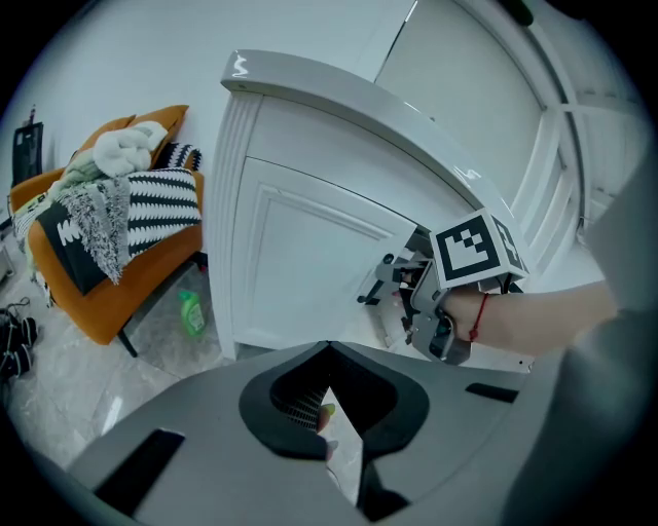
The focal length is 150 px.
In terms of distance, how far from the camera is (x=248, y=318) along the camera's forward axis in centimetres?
36.5

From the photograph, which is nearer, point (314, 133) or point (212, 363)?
point (314, 133)

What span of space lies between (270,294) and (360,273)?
0.198 m

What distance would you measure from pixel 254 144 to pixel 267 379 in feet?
0.850

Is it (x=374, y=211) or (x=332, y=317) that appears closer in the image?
(x=374, y=211)

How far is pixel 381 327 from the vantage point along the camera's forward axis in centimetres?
63.8

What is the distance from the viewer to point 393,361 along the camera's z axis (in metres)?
0.075

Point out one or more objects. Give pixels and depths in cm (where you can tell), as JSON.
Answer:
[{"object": "green bottle", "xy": [190, 311], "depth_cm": 43.5}, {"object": "orange chair", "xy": [144, 271]}]

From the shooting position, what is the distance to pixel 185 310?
0.419 meters

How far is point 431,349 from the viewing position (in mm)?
146

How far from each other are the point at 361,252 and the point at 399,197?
118 millimetres

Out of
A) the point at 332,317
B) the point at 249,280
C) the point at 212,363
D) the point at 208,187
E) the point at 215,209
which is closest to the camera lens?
the point at 215,209

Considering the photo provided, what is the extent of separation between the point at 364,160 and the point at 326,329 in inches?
15.59

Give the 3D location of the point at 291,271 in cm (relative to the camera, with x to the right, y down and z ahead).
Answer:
(-7.0, 1.5, 30.0)

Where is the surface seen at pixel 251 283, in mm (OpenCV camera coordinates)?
(-158, 39, 305)

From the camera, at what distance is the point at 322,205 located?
23.5 centimetres

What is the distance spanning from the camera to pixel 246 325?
0.376 m

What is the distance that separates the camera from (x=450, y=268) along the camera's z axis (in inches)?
4.89
